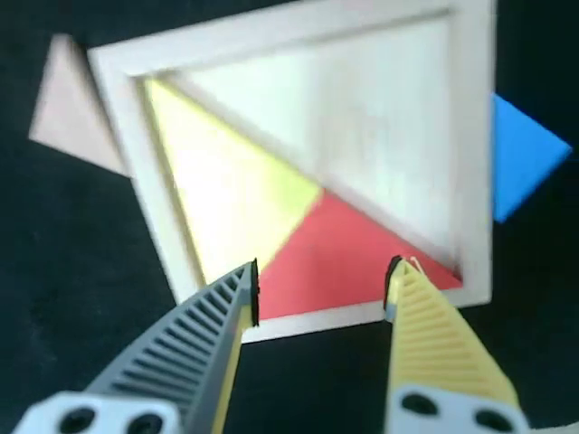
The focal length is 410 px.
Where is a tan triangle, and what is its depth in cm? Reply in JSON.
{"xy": [69, 121], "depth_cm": 13.6}
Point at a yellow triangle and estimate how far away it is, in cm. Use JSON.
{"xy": [246, 201], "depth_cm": 14.9}
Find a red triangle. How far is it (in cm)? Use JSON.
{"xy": [330, 266], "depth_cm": 15.7}
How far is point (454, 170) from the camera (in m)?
0.144
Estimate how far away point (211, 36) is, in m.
0.128
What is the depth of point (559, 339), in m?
0.175
